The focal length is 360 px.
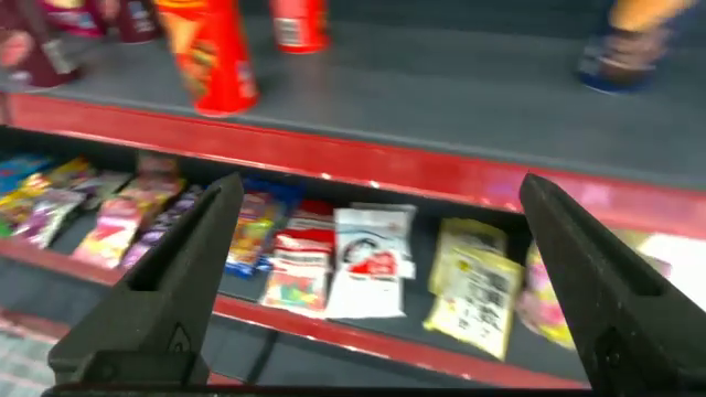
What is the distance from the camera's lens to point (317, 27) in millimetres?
461

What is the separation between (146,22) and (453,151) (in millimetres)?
475

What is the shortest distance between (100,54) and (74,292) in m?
1.01

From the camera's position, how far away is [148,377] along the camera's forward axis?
6.2 centimetres

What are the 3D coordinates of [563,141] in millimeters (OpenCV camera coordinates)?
(193, -54, 331)

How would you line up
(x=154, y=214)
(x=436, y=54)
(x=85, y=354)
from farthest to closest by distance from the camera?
1. (x=154, y=214)
2. (x=436, y=54)
3. (x=85, y=354)

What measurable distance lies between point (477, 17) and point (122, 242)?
0.81 meters

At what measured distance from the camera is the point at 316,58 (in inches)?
18.47

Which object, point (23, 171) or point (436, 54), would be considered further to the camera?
point (23, 171)

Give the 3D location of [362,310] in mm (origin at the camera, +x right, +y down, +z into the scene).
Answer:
(17, 201, 658)

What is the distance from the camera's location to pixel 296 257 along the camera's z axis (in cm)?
70.3

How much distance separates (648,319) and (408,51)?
469 millimetres

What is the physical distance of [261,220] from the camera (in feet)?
2.58

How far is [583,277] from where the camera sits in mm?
91

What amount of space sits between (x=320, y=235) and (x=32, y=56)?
505 millimetres

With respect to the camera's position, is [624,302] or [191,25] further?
[191,25]

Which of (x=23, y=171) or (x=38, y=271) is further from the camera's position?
(x=38, y=271)

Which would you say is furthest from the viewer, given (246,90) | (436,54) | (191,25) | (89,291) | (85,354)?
(89,291)

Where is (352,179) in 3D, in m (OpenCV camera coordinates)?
(0.000, -0.020, 0.347)

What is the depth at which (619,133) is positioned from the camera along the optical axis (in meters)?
0.34

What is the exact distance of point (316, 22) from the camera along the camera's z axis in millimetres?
455

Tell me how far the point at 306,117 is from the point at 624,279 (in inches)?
12.46

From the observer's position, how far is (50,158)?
3.327 feet
